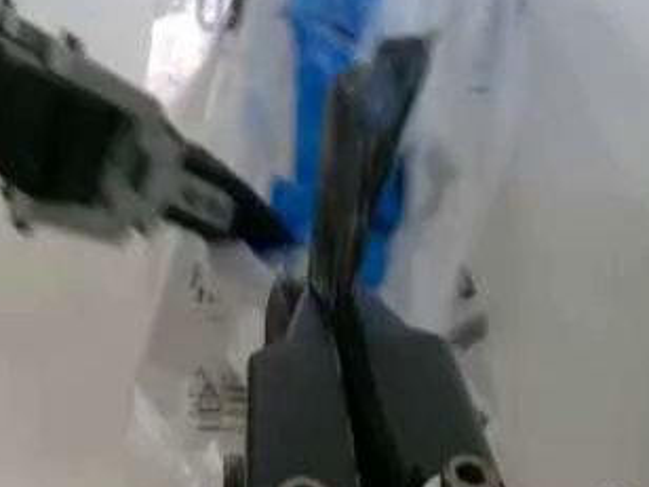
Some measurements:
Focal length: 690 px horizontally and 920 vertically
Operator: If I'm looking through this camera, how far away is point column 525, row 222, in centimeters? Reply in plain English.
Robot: I'd estimate 48.1 cm.
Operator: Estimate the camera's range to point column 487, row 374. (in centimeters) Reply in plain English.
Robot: Estimated at 49.1 cm.
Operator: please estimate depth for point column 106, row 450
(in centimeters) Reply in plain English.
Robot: About 58.7 cm from the camera.
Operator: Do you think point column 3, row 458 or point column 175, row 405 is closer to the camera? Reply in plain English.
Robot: I'd say point column 175, row 405.
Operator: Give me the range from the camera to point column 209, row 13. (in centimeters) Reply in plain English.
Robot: 47.9 cm, roughly.
